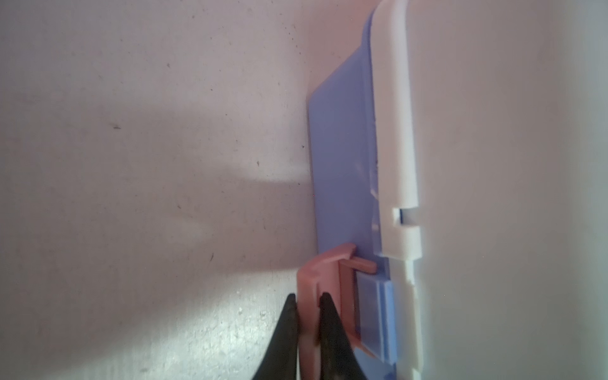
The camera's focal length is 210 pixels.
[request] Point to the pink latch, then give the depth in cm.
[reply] 325,266, 10 cm
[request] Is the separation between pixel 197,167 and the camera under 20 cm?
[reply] yes
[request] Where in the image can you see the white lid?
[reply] 394,131
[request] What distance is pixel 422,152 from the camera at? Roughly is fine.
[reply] about 8 cm
